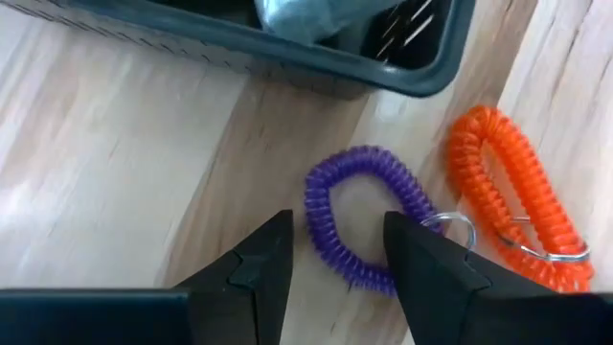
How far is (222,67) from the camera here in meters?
0.114

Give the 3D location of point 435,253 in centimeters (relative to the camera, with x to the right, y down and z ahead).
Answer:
(3.0, 1.9, 7.4)

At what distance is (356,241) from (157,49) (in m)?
0.101

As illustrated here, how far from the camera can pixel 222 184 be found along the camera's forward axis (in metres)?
0.111

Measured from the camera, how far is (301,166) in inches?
4.34

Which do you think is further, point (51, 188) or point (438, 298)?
point (51, 188)

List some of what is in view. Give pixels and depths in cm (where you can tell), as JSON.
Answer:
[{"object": "purple coil band", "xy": [359, 216]}, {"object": "dark basket", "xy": [287, 62], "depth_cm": 6.0}, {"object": "orange coil band", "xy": [508, 196]}, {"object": "table", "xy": [105, 172], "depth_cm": 11.2}]

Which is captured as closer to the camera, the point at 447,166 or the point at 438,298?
the point at 438,298

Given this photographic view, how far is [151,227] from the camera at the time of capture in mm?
110

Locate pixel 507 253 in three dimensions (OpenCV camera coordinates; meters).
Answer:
(0.065, 0.026, 0.100)

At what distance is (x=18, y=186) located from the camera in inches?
4.43

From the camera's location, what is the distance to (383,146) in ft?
0.361

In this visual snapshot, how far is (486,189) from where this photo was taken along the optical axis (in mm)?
101

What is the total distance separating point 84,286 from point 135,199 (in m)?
0.035

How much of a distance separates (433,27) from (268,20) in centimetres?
3.3

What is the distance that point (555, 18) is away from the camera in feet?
0.367

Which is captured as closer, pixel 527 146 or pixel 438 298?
pixel 438 298

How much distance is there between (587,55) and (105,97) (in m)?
0.176
